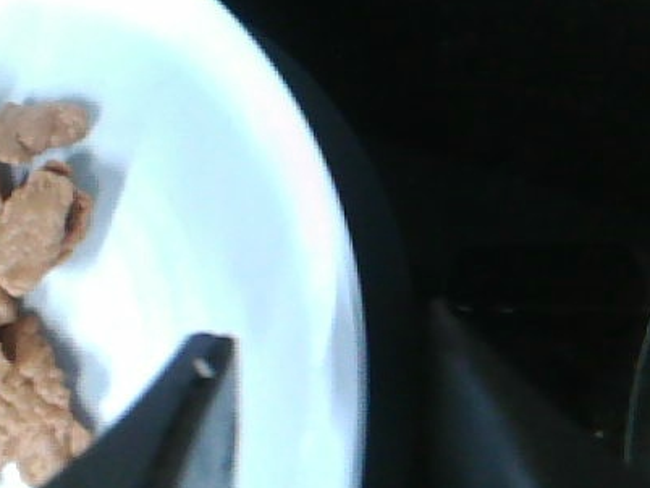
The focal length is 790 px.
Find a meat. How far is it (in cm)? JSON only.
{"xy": [18, 131], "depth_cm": 16.5}
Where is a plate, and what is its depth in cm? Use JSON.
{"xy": [25, 0], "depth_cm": 16.8}
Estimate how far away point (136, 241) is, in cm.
15.9
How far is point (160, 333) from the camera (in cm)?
15.3
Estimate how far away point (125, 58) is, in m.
0.16
